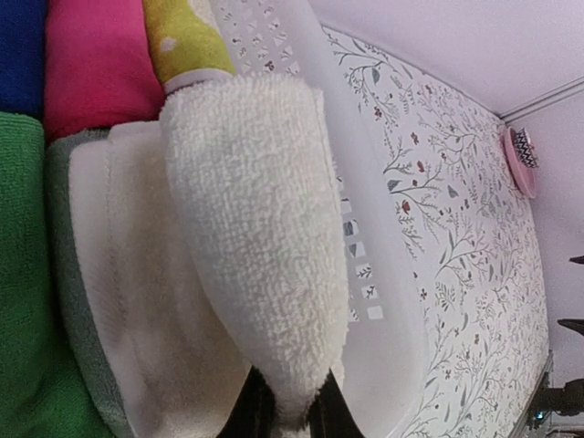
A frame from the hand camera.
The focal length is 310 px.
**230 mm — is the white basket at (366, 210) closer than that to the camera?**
Yes.

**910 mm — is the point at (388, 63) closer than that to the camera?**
Yes.

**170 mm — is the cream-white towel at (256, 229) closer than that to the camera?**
Yes.

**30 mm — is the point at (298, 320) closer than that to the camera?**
No.

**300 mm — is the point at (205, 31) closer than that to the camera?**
Yes.

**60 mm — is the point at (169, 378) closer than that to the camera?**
No.

